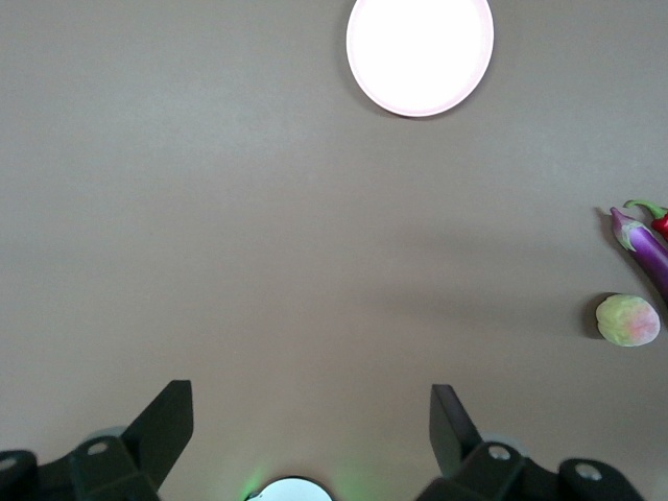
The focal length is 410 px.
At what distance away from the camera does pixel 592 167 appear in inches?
23.41

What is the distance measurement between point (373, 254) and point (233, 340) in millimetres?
271

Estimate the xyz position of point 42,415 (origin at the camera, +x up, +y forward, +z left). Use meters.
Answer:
(-0.284, 0.707, 0.520)

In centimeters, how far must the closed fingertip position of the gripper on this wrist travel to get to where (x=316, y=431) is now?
58.6

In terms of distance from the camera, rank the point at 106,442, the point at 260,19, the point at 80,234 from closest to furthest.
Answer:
the point at 106,442
the point at 260,19
the point at 80,234

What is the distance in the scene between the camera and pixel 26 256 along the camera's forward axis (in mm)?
649

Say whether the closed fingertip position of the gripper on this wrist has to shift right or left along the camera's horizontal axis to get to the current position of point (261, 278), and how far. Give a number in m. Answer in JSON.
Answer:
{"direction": "left", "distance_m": 0.110}

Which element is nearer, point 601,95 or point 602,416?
point 601,95

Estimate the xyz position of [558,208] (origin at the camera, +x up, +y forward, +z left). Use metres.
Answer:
(0.071, 0.608, -0.335)

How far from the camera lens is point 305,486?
713 mm

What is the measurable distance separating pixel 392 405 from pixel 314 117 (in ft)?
1.582

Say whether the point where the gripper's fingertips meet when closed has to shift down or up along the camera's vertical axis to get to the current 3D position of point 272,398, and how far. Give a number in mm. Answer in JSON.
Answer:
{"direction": "down", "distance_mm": 181}

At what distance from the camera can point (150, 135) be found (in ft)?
1.985

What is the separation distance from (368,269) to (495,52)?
361mm

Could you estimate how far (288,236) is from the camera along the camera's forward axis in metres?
0.630

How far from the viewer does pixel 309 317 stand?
2.149 feet

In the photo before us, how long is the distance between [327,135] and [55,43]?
0.416 meters

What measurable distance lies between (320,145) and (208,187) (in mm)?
184

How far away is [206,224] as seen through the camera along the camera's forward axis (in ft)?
2.067

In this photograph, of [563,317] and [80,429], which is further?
[80,429]

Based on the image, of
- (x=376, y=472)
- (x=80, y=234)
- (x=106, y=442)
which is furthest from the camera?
(x=376, y=472)

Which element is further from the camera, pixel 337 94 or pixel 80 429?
pixel 80 429

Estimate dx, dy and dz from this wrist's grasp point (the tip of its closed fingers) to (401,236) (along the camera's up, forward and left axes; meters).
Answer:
(0.091, 0.460, -0.109)

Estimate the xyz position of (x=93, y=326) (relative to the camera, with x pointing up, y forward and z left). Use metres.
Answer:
(-0.119, 0.670, 0.407)

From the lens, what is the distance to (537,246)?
621mm

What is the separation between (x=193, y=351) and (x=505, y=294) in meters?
0.517

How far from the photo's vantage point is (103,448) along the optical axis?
104mm
